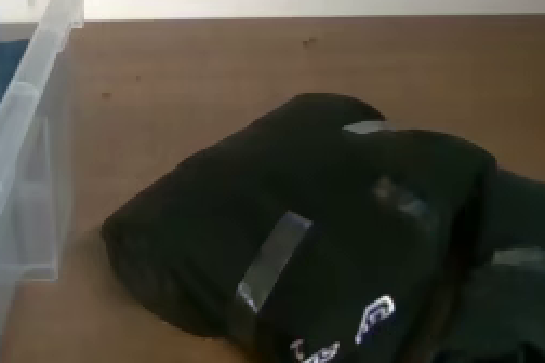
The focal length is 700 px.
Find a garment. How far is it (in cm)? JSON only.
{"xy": [277, 245], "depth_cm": 29.7}
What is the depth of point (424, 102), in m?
0.50
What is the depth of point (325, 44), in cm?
58.5
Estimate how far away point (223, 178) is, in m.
0.34
